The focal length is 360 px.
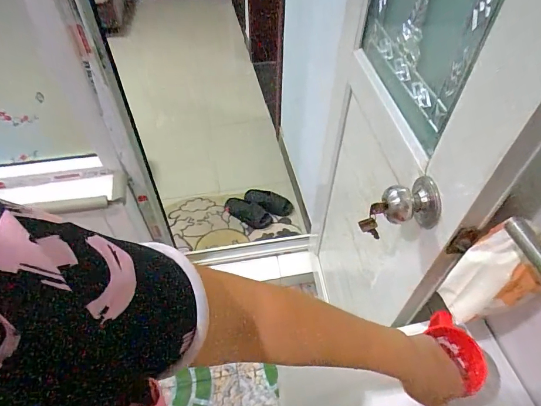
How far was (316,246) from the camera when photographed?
1394mm

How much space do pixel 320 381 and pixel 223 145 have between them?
111.5cm

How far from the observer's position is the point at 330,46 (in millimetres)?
952

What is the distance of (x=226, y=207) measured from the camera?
5.623 feet

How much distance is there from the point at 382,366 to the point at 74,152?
0.885 metres

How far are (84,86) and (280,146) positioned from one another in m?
0.966

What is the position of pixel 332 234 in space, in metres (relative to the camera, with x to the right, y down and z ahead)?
(0.236, 0.122, 1.368)

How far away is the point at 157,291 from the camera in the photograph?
26.4 centimetres

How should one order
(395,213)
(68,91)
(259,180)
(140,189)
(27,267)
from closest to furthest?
(27,267) < (395,213) < (68,91) < (140,189) < (259,180)

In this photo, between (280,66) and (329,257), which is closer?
(280,66)

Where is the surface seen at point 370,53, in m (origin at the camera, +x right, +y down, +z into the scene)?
(0.213, -0.319, 0.766)

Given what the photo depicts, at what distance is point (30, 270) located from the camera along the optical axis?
0.588ft

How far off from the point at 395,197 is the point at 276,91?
97.7 cm

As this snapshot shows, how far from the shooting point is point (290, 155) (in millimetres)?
1589

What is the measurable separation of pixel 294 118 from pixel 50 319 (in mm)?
1295

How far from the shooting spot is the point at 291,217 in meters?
1.668

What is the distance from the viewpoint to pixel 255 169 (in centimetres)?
173.9

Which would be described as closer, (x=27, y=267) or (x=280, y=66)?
(x=27, y=267)

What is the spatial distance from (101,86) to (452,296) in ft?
2.526

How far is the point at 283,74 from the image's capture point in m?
1.211

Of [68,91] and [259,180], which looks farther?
[259,180]

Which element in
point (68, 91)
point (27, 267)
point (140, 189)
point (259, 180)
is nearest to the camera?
point (27, 267)

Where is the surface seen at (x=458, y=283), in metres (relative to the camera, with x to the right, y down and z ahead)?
(0.231, 0.099, 0.441)
